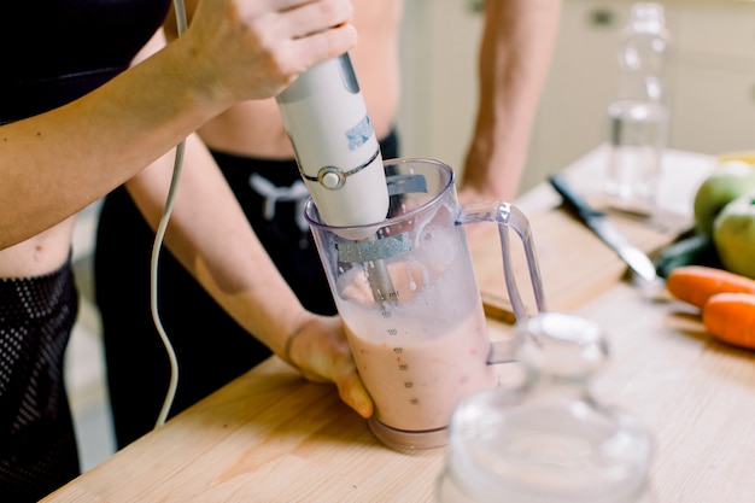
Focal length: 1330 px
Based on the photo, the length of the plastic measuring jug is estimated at 0.24 meters.
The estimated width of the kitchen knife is 0.02 meters.
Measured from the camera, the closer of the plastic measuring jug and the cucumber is the plastic measuring jug.
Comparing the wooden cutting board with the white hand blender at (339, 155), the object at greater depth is the wooden cutting board.
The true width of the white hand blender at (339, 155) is 0.06 meters.
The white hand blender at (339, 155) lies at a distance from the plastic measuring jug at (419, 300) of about 0.15 meters.
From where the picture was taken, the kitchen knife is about 1.44 meters away.
